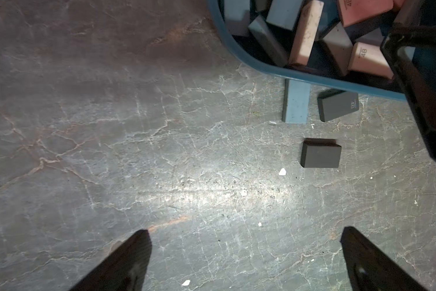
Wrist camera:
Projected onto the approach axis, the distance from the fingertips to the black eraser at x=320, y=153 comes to 12.0 centimeters.
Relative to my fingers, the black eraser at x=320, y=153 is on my right.
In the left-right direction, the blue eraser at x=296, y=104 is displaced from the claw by 5.2 centimeters right.
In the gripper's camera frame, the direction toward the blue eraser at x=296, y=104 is up.
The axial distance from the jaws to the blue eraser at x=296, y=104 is 12.6 centimeters.
